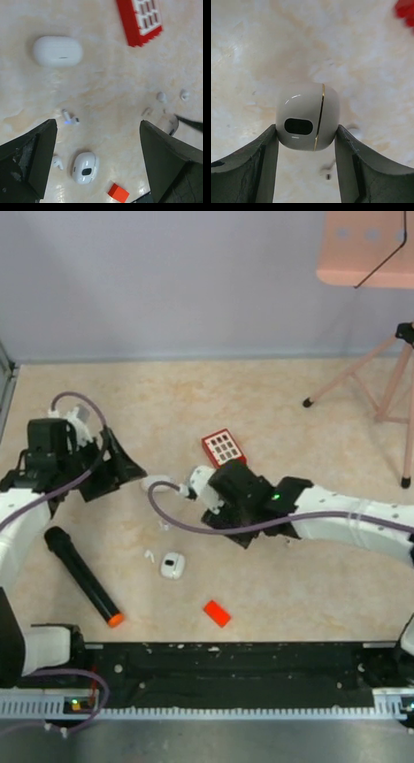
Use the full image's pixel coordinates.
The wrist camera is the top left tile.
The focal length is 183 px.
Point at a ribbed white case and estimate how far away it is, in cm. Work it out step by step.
Location: (57, 51)
Endpoints: (33, 51), (82, 51)
Size in the image = 82 - 33 = 49 px
Actual size ~ 6.5 cm
Distance from the camera = focal length * actual size / size in the image = 183 * 6.5 / 49 = 24.3 cm
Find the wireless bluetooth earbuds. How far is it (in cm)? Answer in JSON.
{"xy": [70, 117], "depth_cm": 28.7}
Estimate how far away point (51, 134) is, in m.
0.14
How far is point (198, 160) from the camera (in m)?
0.08
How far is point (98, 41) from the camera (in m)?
0.29
